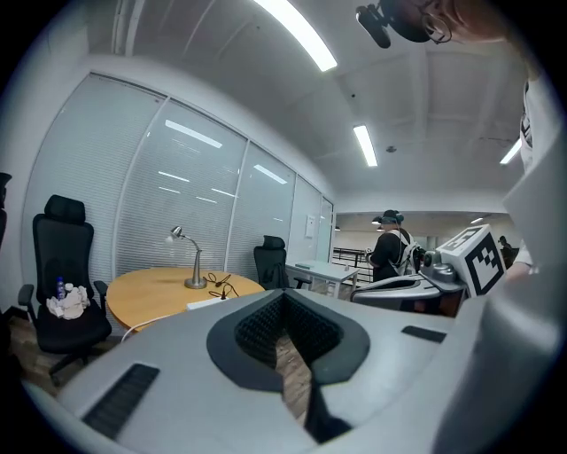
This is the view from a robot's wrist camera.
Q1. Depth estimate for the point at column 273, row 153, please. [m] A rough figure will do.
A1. 1.9 m

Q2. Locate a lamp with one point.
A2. column 196, row 276

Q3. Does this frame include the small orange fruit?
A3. no

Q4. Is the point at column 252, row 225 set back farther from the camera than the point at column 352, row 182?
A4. no

